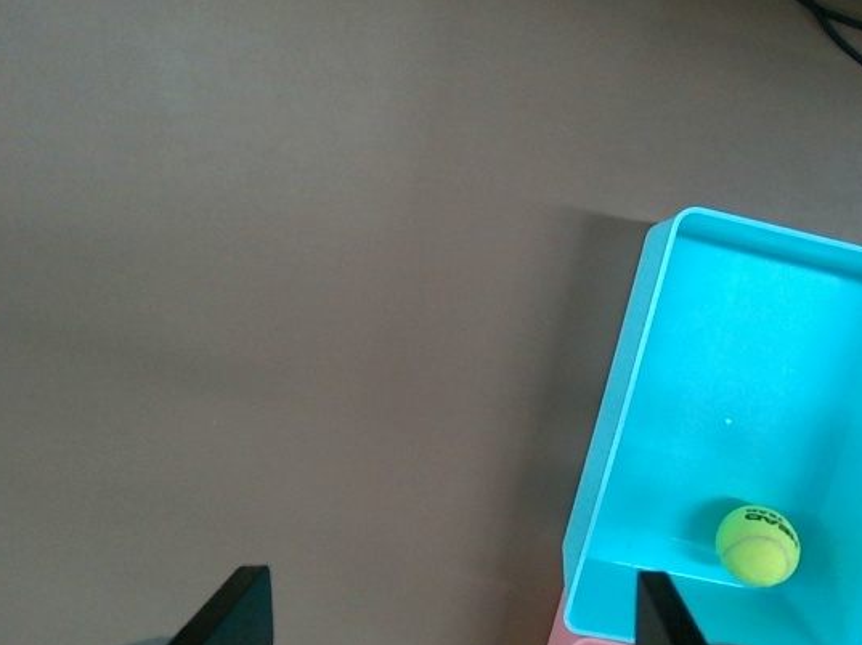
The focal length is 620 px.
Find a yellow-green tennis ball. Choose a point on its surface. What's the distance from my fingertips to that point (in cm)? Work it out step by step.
Where the fingertips would meet: at (459, 585), depth ≈ 16.4 cm
Yellow-green tennis ball: at (758, 541), depth ≈ 50.0 cm
Forward = object depth - fingertip depth = 50.0 - 16.4 = 33.6 cm
Right of the fingertips ≈ 22.0 cm
Down from the fingertips ≈ 8.8 cm
Total distance = √(forward² + right² + down²) = √(33.6² + 22.0² + 8.8²) = 41.1 cm
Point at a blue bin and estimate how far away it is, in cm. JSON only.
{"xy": [796, 371], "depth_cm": 52.9}
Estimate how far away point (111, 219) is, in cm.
49.1
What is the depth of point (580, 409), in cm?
53.3
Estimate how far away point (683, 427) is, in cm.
53.8
